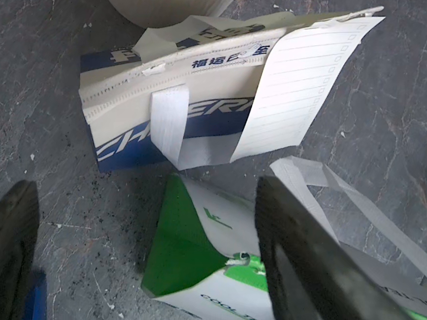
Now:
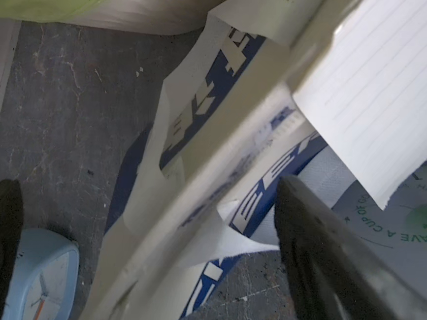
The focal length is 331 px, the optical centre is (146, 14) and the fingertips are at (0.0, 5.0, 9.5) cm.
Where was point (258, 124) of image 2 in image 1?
[254, 42]
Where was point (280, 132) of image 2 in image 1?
[252, 60]
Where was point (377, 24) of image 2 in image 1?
[309, 44]
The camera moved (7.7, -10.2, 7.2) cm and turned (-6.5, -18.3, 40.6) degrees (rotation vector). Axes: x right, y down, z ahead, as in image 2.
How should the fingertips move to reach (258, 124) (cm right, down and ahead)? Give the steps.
Match in image 1: (254, 42)
Lens distortion: small
Without the rotation = (254, 42) rotated by (6.5, 18.3, -40.6) degrees = (358, -123)
Parallax in y = -123 − 124 = -247 px
Pixels from centre = -123 − 14 = -137 px
Depth = (focal length × move down − pixels from centre × move ahead) / parallax = (331 × (-10.2) − (-137) × 7.2) / (-247) = (-3376.2 − (-986.4)) / (-247) = -2389.8 / (-247) = 9.7 cm
Right of the camera ≈ 3.3 cm
Down from the camera ≈ 3.0 cm
From the fingertips = (right, down, depth) − fingertips = (3.3, 3.0, 9.7) − (0.0, 5.0, 9.5) = (3.3, -2.0, 0.2) cm
Between the fingers? maybe
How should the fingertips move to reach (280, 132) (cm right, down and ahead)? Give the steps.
Match in image 1: (252, 60)
Lens distortion: small
Without the rotation = (252, 60) rotated by (6.5, 18.3, -40.6) degrees = (370, -105)
Parallax in y = -105 − 132 = -237 px
Pixels from centre = -105 − 14 = -119 px
Depth = (focal length × move down − pixels from centre × move ahead) / parallax = (331 × (-10.2) − (-119) × 7.2) / (-237) = (-3376.2 − (-856.8)) / (-237) = -2519.4 / (-237) = 10.6 cm
Right of the camera ≈ 4.3 cm
Down from the camera ≈ 3.6 cm
From the fingertips = (right, down, depth) − fingertips = (4.3, 3.6, 10.6) − (0.0, 5.0, 9.5) = (4.3, -1.4, 1.1) cm
Between the fingers? no
